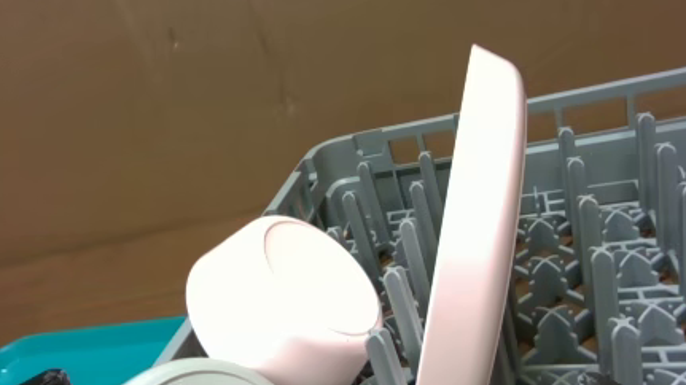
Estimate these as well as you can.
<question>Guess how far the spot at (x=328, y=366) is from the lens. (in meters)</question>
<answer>The spot at (x=328, y=366) sits about 0.260 m away.</answer>
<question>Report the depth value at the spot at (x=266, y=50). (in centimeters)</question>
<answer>It's 56.9 cm away.</answer>
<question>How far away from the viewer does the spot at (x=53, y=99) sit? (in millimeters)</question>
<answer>It's roughly 629 mm from the lens.</answer>
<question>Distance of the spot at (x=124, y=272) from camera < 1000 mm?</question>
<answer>Yes</answer>
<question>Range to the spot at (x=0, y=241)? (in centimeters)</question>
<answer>About 75.1 cm.</answer>
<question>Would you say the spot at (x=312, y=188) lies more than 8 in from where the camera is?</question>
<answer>Yes</answer>
